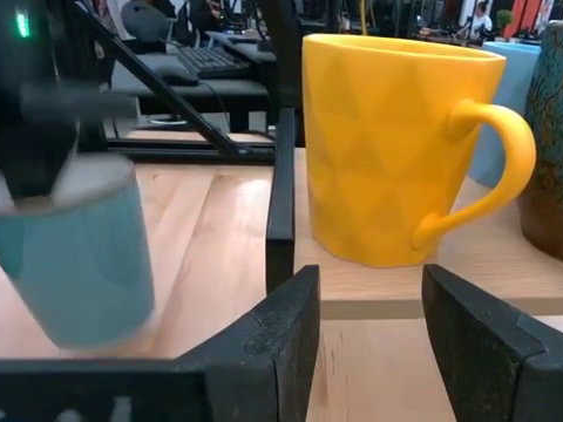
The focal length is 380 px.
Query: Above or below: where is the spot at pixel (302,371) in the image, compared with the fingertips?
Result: below
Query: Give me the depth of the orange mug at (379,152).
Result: roughly 153 mm
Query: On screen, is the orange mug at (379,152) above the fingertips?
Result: yes
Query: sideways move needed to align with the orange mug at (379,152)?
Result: right 5 mm
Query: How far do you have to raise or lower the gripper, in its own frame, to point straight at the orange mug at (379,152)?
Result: up 24 mm
